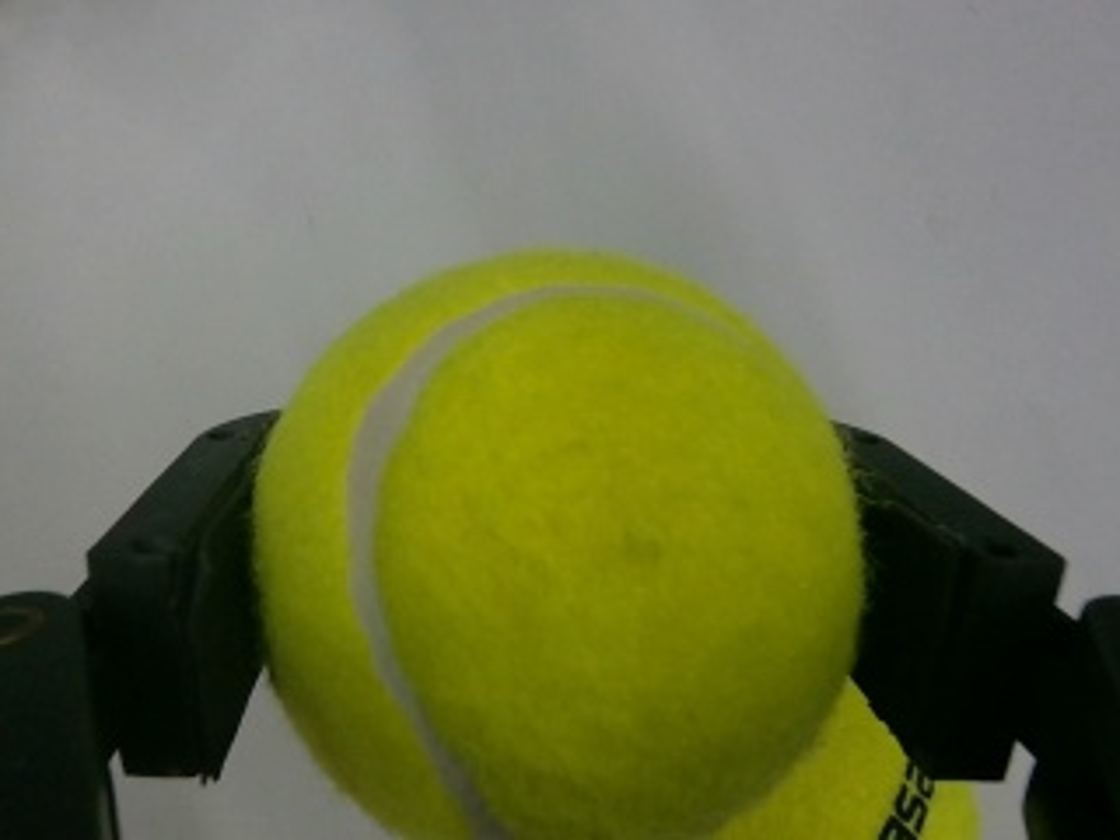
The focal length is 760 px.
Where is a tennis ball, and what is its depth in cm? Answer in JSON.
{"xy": [561, 558], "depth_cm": 6.4}
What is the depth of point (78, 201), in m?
0.173
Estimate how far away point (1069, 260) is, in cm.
20.4
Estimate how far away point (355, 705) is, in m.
0.066
